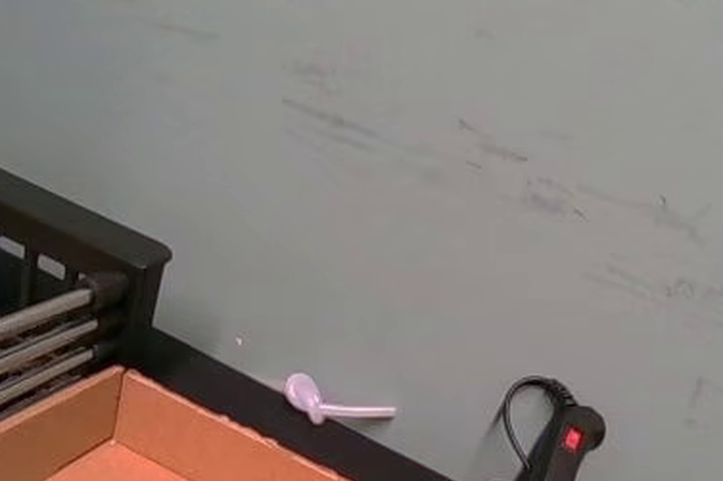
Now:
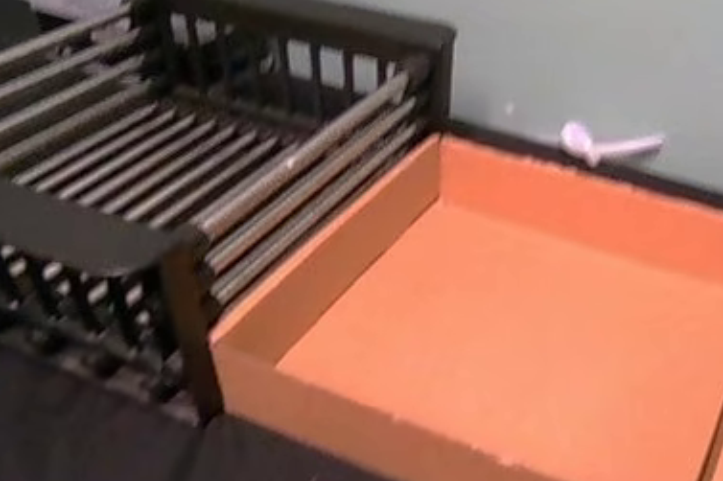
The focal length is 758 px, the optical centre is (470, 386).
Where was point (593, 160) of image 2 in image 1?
[317, 418]
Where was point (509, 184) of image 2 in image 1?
[199, 440]
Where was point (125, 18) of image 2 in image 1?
out of view
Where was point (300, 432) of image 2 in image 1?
out of view
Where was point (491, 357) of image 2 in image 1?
out of view
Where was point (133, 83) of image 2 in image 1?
out of view
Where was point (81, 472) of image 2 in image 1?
out of view
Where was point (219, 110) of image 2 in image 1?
out of view
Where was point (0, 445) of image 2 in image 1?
out of view
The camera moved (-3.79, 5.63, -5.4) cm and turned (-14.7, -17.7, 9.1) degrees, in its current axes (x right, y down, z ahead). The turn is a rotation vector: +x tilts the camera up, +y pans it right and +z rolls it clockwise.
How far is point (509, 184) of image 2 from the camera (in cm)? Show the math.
Match in image 1: (199, 440)
Lens distortion: small
Without the rotation = (199, 440) rotated by (14.7, 17.7, -9.1) degrees = (439, 268)
Disparity in y = 268 - 184 = 84 px
Pixels from centre = 268 - 386 = -118 px
Depth = (focal length * move down - pixels from centre * move ahead) / disparity = (758 * 5.63 - (-118) * (-5.4)) / 84 = (4267.54 - 637.2) / 84 = 3630.34 / 84 = 43.2 cm
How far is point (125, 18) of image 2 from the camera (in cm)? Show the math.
Match in image 1: out of view, so can't triangulate
Depth by eye ≈ 45.4 cm
